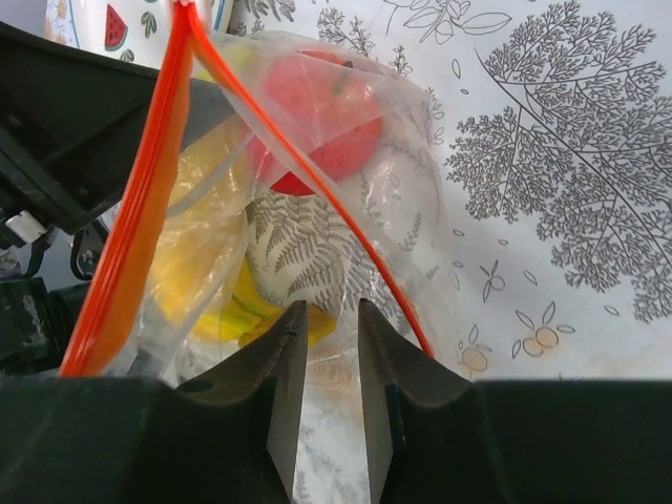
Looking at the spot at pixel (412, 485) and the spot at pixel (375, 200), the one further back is the spot at pixel (375, 200).
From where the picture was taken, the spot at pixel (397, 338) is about 10 cm away.
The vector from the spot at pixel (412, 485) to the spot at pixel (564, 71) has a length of 17 cm.
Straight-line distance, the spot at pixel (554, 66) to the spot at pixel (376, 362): 15 cm.
